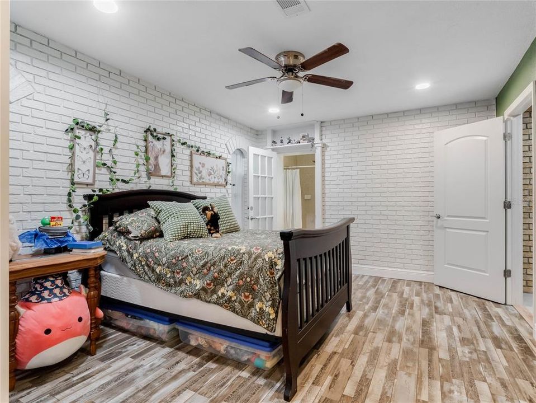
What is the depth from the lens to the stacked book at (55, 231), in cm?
223.4
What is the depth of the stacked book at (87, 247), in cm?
223.2
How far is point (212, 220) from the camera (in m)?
3.031
